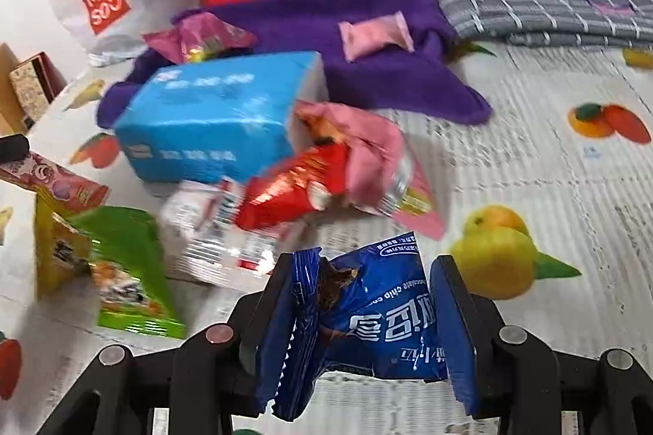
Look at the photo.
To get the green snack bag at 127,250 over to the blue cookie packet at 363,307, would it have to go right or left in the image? right
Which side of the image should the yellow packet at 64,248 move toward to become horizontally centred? right
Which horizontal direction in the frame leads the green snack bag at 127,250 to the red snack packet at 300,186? right
